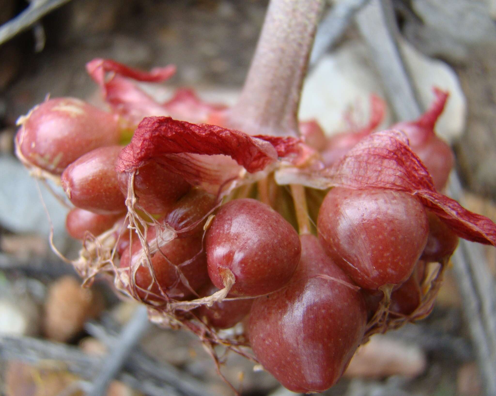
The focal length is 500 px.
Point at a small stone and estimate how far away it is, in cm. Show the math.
Pixel: (387, 359)
Opposite edges: (350, 362), (425, 358)
Size in pixels = sqrt((425 - 350)**2 + (362 - 358)**2) = 75 px
Real size ~ 1.2 cm
Depth = focal length * real size / size in pixels = 500 * 1.2 / 75 = 8.0 cm
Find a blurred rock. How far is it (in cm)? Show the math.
Pixel: (363, 81)
Opposite edges: (304, 85), (463, 94)
Size in pixels = sqrt((463 - 304)**2 + (94 - 85)**2) = 159 px
Real size ~ 2.5 cm
Depth = focal length * real size / size in pixels = 500 * 2.5 / 159 = 7.9 cm
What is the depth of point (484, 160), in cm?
7.1
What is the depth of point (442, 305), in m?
0.082
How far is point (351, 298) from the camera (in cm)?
3.5
